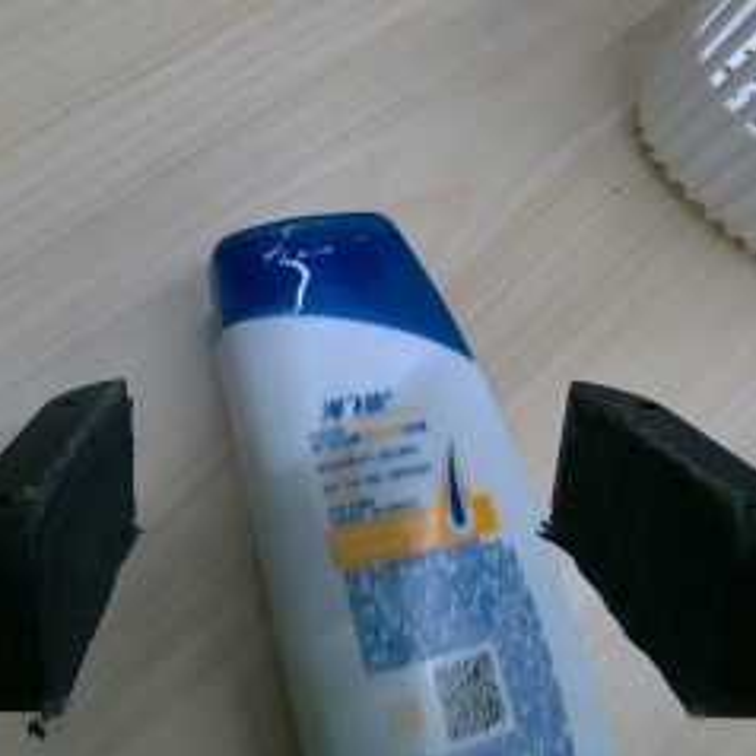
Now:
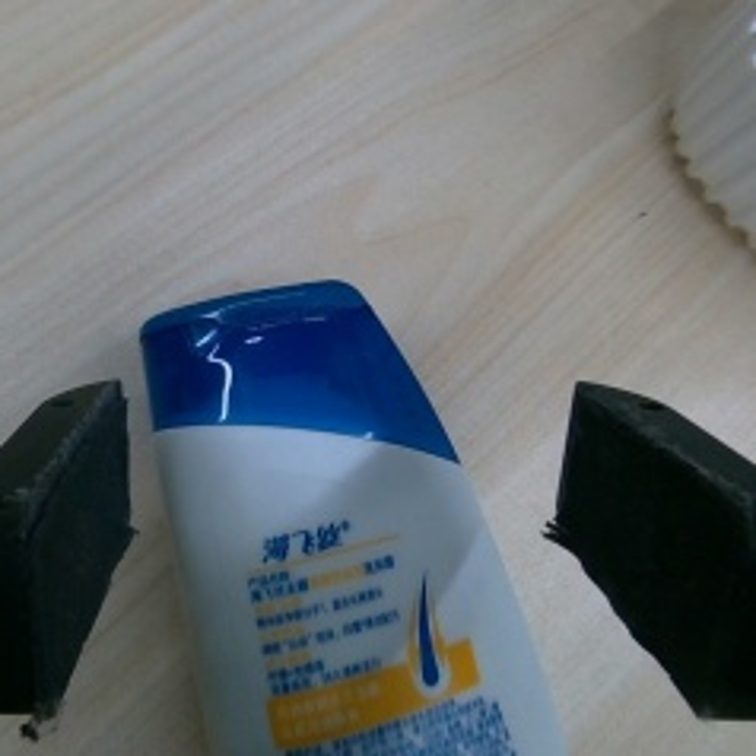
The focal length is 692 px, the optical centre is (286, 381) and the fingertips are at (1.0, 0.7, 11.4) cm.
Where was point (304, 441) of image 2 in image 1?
[357, 328]
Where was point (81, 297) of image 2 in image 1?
[149, 241]
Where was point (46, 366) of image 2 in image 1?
[119, 297]
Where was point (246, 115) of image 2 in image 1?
[287, 101]
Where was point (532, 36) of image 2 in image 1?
[521, 47]
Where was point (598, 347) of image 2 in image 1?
[583, 296]
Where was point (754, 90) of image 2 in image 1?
[701, 81]
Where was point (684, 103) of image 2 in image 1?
[647, 99]
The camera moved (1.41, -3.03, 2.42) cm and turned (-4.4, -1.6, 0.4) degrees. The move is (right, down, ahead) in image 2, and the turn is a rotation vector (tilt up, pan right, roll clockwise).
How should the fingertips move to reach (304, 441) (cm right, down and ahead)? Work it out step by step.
Same point in image 1: (357, 328)
Lens distortion: small
Corrected for the turn = (357, 328) rotated by (4.4, 1.6, -0.4) degrees = (377, 273)
Parallax in y = 273 − 441 = -168 px
Pixels from centre = 273 − 381 = -108 px
Depth = (focal length × move down − pixels from centre × move ahead) ÷ parallax = (692 × (-3.03) − (-108) × 2.42) ÷ (-168) = (-2096.76 − (-261.36)) ÷ (-168) = -1835.4 ÷ (-168) = 10.9 cm
Right of the camera = (x − centre x) × depth ÷ focal length = (304 − 286) × 10.9 ÷ 692 = 0.3 cm
Down from the camera = (y − centre y) × depth ÷ focal length = (441 − 381) × 10.9 ÷ 692 = 0.9 cm
From the fingertips = (right, down, depth) − fingertips = (0.3, 0.9, 10.9) − (1.0, 0.7, 11.4) = (-0.7, 0.2, -0.5) cm
Between the fingers? yes
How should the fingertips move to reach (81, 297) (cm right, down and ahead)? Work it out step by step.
Same point in image 1: (149, 241)
Lens distortion: small
Corrected for the turn = (149, 241) rotated by (4.4, 1.6, -0.4) degrees = (165, 186)
Parallax in y = 186 − 297 = -111 px
Pixels from centre = 186 − 381 = -195 px
Depth = (focal length × move down − pixels from centre × move ahead) ÷ parallax = (692 × (-3.03) − (-195) × 2.42) ÷ (-111) = (-2096.76 − (-471.9)) ÷ (-111) = -1624.86 ÷ (-111) = 14.6 cm
Right of the camera = (x − centre x) × depth ÷ focal length = (81 − 286) × 14.6 ÷ 692 = -4.3 cm
Down from the camera = (y − centre y) × depth ÷ focal length = (297 − 381) × 14.6 ÷ 692 = -1.8 cm
From the fingertips = (right, down, depth) − fingertips = (-4.3, -1.8, 14.6) − (1.0, 0.7, 11.4) = (-5.3, -2.5, 3.2) cm
Between the fingers? no
